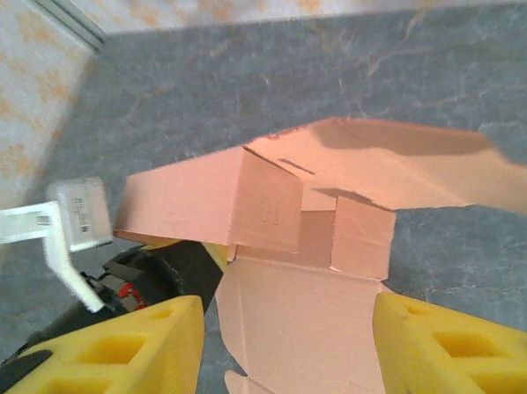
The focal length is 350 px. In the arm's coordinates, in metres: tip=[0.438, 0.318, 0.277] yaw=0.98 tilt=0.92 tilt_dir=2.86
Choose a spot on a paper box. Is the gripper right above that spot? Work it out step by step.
Paper box: pixel (291, 217)
Where the gripper would land: (366, 319)
Gap right in the picture ≈ -0.015 m
Gap up in the picture ≈ 0.040 m
Picture right, in the arm's axes = (cos(yaw), sin(yaw)) = (cos(0.98), sin(0.98)) = (0.557, 0.830)
Picture up, in the arm's axes = (-sin(yaw), cos(yaw)) = (-0.830, 0.557)
Move = gap right × picture right + gap up × picture up = -0.015 × (0.557, 0.830) + 0.040 × (-0.830, 0.557) = (-0.042, 0.010) m
New position = tip + move = (0.438, 0.318) + (-0.042, 0.010) = (0.396, 0.328) m
Length of the move = √((-0.042)² + 0.010²) = 0.043 m
Lined up (within 0.02 m)? 0.043 ≥ 0.02, so no
